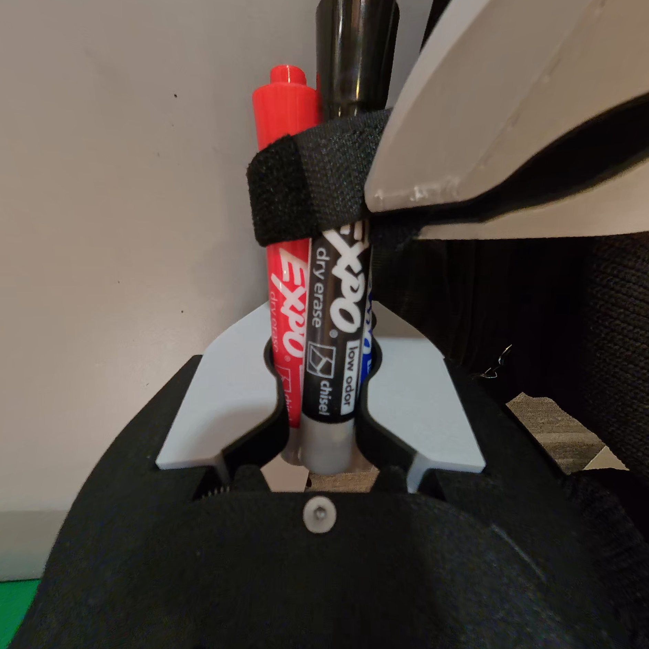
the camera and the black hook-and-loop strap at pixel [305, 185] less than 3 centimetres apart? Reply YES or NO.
NO.
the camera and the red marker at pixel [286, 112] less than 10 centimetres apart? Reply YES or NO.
YES.
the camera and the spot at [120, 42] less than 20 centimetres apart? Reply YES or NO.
YES.
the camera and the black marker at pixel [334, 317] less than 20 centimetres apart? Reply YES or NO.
YES.
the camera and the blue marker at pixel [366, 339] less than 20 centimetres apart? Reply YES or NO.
YES.
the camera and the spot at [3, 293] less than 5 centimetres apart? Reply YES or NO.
NO.
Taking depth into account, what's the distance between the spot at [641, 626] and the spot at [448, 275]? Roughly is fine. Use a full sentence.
distance from the spot at [641, 626] to the spot at [448, 275] is roughly 26 centimetres
